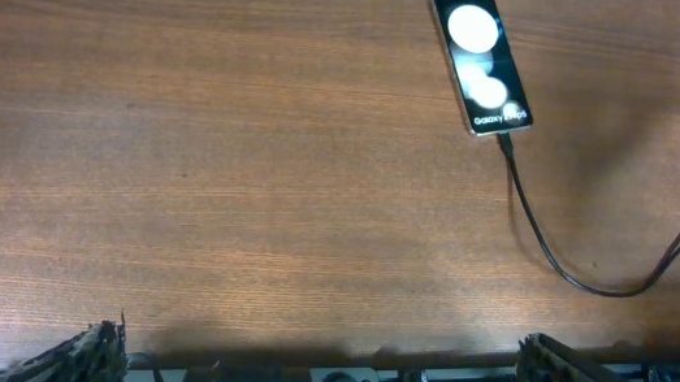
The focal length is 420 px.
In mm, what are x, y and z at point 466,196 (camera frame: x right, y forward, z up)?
(123, 417, -6)

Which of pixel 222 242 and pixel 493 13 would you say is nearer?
pixel 222 242

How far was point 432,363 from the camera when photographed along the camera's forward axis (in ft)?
1.23

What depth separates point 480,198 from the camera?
0.42 meters

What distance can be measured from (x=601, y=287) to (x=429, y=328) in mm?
183

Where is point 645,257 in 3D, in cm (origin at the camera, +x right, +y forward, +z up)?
(31.2, 43.3, -6.9)

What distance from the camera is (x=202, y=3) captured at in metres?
0.42

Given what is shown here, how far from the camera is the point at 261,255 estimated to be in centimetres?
37.2

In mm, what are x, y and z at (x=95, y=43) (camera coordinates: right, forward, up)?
(-231, 394, 139)

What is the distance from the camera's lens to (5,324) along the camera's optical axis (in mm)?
326

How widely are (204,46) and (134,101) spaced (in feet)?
0.28

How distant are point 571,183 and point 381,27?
25.5cm

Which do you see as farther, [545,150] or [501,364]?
[545,150]

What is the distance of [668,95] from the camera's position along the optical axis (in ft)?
1.60

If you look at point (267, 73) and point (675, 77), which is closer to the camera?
point (267, 73)

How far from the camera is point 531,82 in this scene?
18.15 inches

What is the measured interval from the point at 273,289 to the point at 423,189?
0.557 feet

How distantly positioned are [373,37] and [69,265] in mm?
357

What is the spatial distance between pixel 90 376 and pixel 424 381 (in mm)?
312

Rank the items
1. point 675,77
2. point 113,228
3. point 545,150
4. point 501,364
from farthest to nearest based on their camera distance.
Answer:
point 675,77 → point 545,150 → point 501,364 → point 113,228

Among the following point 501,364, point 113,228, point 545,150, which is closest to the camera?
point 113,228

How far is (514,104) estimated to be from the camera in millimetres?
445

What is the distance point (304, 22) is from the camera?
1.429ft
